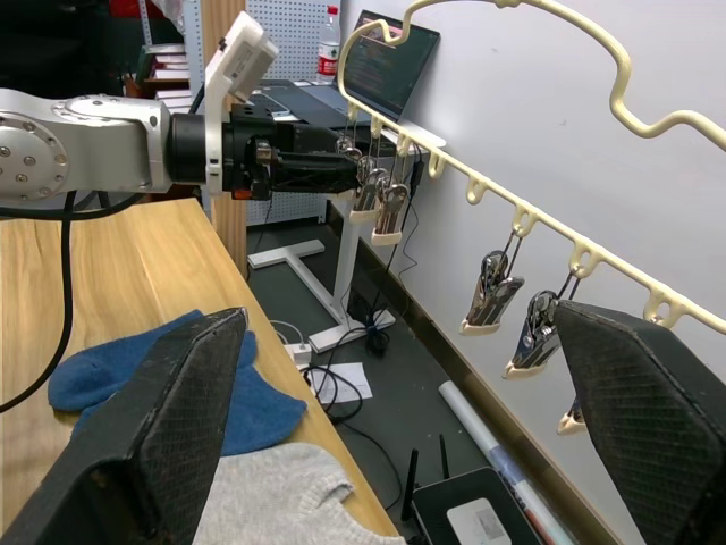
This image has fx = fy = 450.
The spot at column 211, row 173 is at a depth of 31.2 cm.
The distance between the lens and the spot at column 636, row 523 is 7.5 cm.
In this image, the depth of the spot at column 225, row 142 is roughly 31.0 cm.
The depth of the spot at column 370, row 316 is 133.3 cm.
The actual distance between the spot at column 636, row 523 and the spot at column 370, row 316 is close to 126.2 cm.
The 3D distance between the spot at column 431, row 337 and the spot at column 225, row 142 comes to 108.0 cm.
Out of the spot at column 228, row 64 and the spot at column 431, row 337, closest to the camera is the spot at column 228, row 64.
